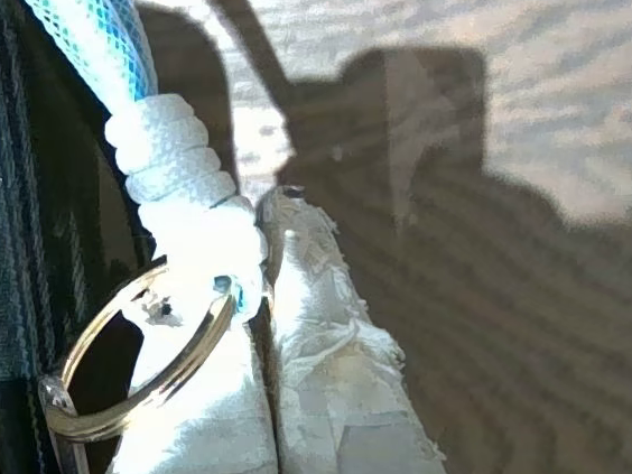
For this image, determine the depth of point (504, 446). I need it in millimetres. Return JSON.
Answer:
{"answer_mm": 287}
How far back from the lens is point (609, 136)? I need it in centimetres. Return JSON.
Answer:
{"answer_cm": 27.5}
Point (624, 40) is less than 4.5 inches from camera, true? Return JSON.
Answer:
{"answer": false}
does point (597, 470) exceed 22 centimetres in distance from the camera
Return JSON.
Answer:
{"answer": true}
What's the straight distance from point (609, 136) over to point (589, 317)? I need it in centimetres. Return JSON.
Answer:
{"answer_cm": 6.5}
